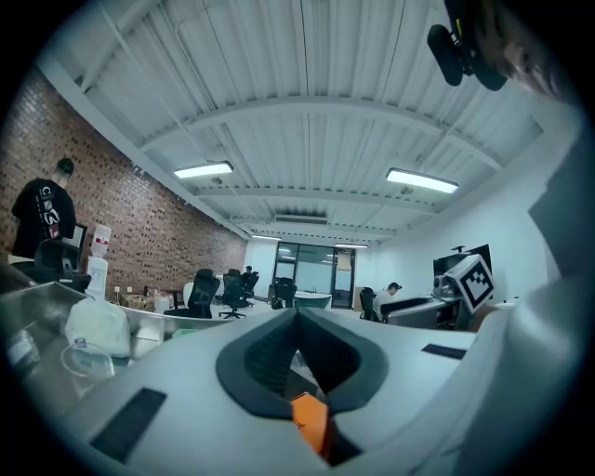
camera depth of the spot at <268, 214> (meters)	4.8
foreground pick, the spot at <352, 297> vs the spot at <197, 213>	spot at <197, 213>
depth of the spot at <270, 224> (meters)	4.9
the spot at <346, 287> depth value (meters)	4.7
